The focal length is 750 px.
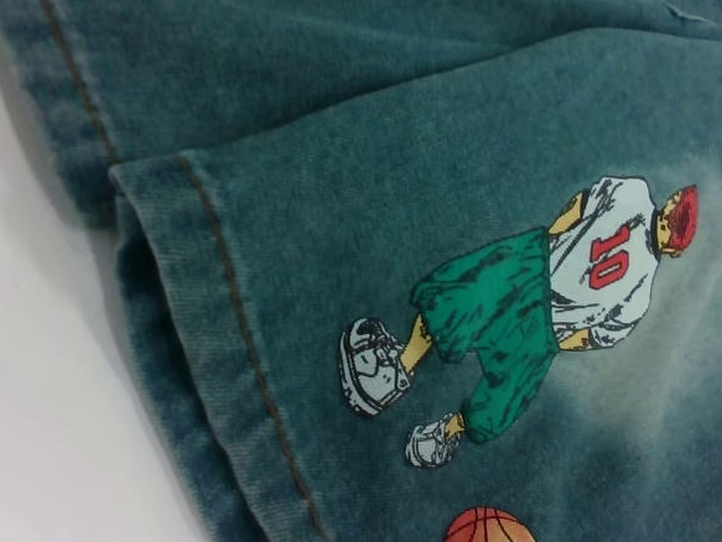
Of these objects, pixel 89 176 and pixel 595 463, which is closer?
pixel 89 176

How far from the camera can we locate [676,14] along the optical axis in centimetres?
31.2

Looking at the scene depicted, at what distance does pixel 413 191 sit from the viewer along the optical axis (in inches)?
8.35

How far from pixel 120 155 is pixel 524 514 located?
0.150 metres

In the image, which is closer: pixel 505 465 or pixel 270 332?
pixel 270 332

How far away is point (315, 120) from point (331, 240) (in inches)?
1.28

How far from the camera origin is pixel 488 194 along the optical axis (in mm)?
223

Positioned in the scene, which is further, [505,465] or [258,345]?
[505,465]

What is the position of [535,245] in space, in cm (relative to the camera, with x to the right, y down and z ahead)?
(5.4, -0.8, 23.3)

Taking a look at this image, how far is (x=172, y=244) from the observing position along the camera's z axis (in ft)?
0.572

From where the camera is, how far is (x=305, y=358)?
191mm

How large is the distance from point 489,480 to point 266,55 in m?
0.136

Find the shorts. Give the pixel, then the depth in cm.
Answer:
(211, 323), 17.9 cm

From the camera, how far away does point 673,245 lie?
0.273 m

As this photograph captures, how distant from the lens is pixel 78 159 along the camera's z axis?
175mm

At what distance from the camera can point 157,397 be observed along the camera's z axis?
175mm

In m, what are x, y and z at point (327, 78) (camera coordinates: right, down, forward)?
(-0.010, -0.056, 0.219)

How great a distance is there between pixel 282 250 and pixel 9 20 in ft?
0.271
